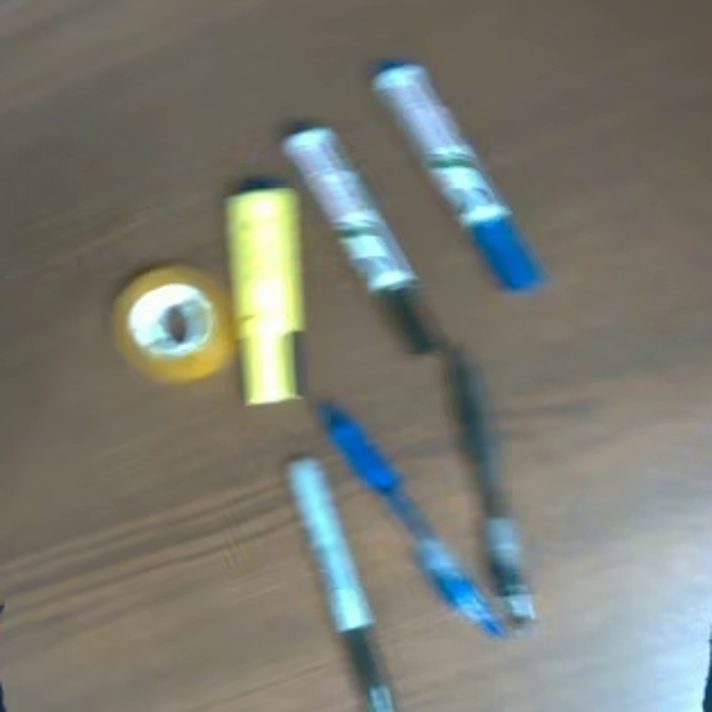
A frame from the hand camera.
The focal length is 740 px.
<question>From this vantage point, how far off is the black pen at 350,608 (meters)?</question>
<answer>0.358 m</answer>
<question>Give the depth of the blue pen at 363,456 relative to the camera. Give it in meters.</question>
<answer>0.367 m</answer>
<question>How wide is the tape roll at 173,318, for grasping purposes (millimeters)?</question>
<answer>59 mm</answer>
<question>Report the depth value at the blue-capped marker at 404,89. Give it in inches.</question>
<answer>15.1 in</answer>
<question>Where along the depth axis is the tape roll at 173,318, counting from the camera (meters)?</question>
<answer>0.388 m</answer>
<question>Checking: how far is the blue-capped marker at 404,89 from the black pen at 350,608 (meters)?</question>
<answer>0.266 m</answer>
